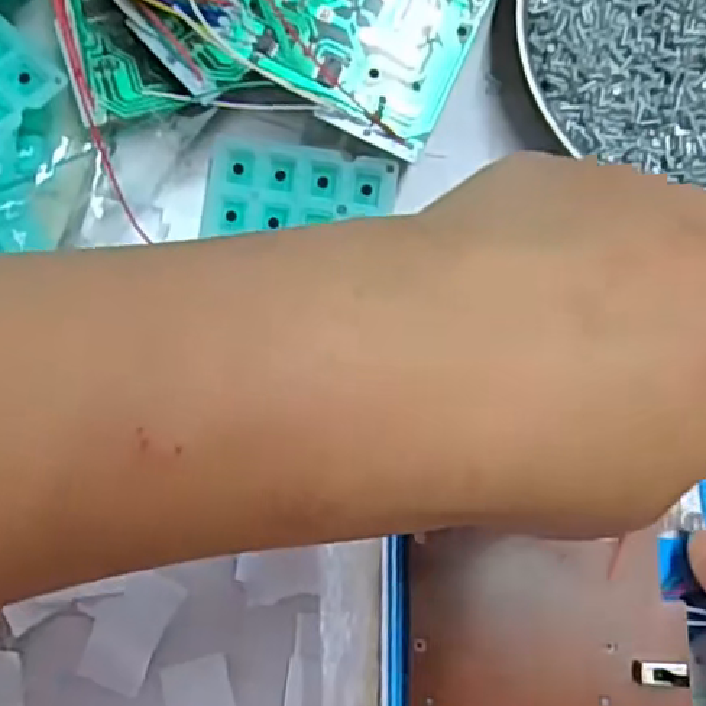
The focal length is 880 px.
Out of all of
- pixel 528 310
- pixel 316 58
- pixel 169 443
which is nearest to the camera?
pixel 169 443

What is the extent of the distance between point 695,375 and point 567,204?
0.131 ft

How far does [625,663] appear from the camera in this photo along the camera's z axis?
23.6 cm

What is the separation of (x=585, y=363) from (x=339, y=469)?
0.151 ft

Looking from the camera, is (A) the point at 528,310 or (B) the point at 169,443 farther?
(A) the point at 528,310

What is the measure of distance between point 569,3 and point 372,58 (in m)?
0.068

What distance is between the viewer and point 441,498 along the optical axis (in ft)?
0.445

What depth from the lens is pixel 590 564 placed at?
242mm

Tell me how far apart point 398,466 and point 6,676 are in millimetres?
200

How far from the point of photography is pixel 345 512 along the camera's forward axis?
131 mm

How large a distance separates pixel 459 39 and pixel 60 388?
199mm

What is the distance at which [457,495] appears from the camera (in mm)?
137

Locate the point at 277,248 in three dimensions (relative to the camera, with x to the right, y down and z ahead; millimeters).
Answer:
(-13, -18, 148)

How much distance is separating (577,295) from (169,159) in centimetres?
18.5

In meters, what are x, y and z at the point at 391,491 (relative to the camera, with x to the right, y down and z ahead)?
(0.006, 0.021, 0.132)

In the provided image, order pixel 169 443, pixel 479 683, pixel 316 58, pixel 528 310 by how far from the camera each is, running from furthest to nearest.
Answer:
pixel 316 58, pixel 479 683, pixel 528 310, pixel 169 443

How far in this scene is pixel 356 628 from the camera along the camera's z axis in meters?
0.244

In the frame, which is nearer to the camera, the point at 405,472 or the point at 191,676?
the point at 405,472

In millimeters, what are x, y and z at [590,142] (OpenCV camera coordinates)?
(76, -67, 278)

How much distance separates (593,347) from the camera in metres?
0.147

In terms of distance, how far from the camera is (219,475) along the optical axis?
0.125 meters

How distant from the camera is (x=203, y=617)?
277 mm

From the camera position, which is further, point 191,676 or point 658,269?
point 191,676
